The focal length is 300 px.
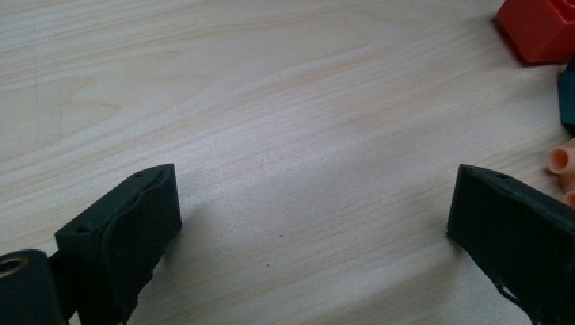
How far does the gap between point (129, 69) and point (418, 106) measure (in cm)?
12.7

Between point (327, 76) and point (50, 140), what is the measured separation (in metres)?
0.116

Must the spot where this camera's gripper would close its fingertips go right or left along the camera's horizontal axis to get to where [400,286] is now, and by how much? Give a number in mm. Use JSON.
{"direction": "right", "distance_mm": 25}

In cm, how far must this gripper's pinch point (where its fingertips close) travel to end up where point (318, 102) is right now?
3.4

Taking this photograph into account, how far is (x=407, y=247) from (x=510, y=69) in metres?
0.096

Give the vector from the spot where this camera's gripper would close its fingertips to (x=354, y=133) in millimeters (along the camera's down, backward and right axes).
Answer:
(-19, -1, 17)

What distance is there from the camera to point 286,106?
4.76 inches

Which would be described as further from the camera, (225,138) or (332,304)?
(225,138)

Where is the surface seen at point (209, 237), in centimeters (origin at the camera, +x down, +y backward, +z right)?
(2.5, -9.7, -2.6)

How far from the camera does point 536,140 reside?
0.112m

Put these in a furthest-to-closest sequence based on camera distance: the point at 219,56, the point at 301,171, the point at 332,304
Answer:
the point at 219,56
the point at 301,171
the point at 332,304

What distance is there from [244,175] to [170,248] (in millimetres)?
35

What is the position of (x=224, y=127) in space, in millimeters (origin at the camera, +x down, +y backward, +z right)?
(-14, -117, -25)

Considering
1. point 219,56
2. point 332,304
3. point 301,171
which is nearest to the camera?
point 332,304

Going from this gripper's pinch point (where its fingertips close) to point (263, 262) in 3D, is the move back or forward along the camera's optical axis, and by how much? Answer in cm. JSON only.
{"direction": "back", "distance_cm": 2.0}

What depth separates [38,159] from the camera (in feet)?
0.367

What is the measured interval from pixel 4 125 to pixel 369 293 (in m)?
0.154

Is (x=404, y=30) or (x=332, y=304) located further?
(x=404, y=30)

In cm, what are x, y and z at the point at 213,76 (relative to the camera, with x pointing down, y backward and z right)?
(-3.8, -12.9, -3.2)

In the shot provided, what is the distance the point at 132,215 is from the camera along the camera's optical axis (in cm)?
6.6

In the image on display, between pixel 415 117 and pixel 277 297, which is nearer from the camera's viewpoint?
pixel 277 297

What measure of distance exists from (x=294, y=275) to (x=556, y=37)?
0.133 m

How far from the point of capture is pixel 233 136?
115 millimetres

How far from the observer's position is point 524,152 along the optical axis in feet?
0.359

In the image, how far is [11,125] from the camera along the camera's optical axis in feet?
0.392

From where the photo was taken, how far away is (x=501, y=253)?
7.1 centimetres

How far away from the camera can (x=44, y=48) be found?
5.49 inches
